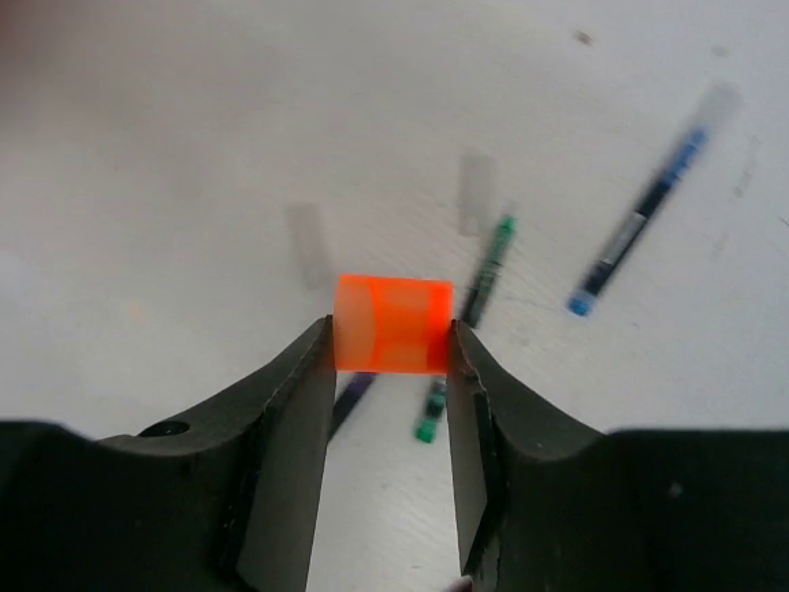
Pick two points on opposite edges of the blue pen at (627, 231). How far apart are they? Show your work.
Actual span ~ 14.5 cm
Opposite edges: (570, 311), (730, 89)
Span in the image = sqrt((730 - 570)**2 + (311 - 89)**2) = 274 px
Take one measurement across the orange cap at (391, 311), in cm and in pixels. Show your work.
Actual span ~ 2.5 cm
Opposite edges: (388, 371), (394, 278)
Span in the image = sqrt((394 - 388)**2 + (371 - 278)**2) = 93 px
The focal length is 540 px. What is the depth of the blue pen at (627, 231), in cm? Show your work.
Depth = focal length * actual span / span in the image = 540 * 14.5 / 274 = 28.6 cm
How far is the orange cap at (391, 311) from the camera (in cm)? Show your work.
Depth = focal length * actual span / span in the image = 540 * 2.5 / 93 = 14.5 cm
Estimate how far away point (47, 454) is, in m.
0.037
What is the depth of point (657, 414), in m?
0.270
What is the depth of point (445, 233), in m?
0.264
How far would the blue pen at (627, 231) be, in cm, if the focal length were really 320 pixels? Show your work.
Depth = focal length * actual span / span in the image = 320 * 14.5 / 274 = 16.9 cm
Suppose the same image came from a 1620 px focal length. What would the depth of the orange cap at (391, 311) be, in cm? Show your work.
Depth = focal length * actual span / span in the image = 1620 * 2.5 / 93 = 43.5 cm
